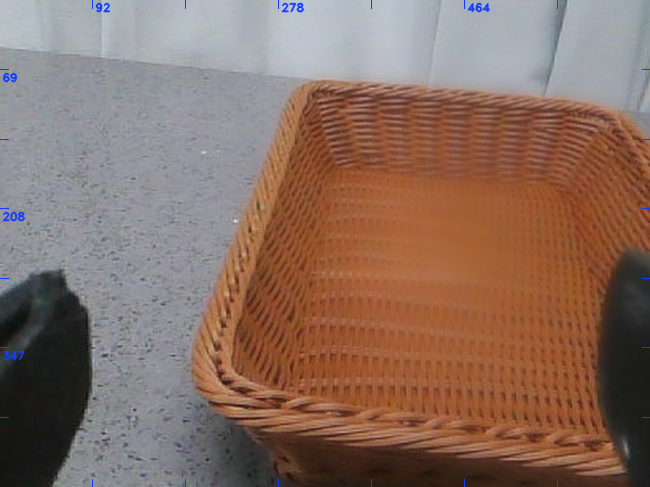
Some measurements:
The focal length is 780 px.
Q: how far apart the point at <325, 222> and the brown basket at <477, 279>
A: Approximately 4.1 inches.
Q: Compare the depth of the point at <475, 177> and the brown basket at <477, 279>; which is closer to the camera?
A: The brown basket at <477, 279>.
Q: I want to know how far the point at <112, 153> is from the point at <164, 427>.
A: Approximately 11.2 inches.
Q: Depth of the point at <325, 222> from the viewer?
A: Approximately 19.9 inches.
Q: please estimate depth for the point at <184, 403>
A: Approximately 15.0 inches.
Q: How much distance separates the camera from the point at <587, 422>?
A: Approximately 14.8 inches.
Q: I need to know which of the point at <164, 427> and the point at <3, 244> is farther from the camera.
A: The point at <3, 244>.
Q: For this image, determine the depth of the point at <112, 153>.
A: Approximately 23.3 inches.
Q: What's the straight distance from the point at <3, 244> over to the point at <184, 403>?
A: Approximately 7.0 inches.
